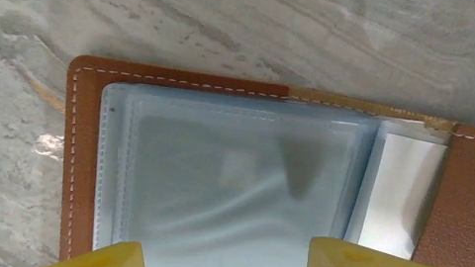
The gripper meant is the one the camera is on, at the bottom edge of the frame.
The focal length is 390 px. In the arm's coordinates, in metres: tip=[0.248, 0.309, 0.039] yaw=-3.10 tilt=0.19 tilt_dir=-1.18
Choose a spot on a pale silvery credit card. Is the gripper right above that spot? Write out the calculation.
Pale silvery credit card: pixel (404, 191)
Where the gripper would land: (228, 236)
Error right in the image ~ 0.048 m
Error up in the image ~ 0.009 m
Image right, in the arm's axes = (cos(yaw), sin(yaw)) = (cos(-3.10), sin(-3.10)) = (-0.999, -0.042)
Image up, in the arm's axes = (-sin(yaw), cos(yaw)) = (0.042, -0.999)
Move = error right * image right + error up * image up = 0.048 * (-0.999, -0.042) + 0.009 * (0.042, -0.999) = (-0.048, -0.011) m
New position = tip + move = (0.248, 0.309) + (-0.048, -0.011) = (0.200, 0.298) m
Length of the move = sqrt((-0.048)**2 + (-0.011)**2) = 0.049 m
Lined up (within 0.02 m)? 0.049 >= 0.02, so no
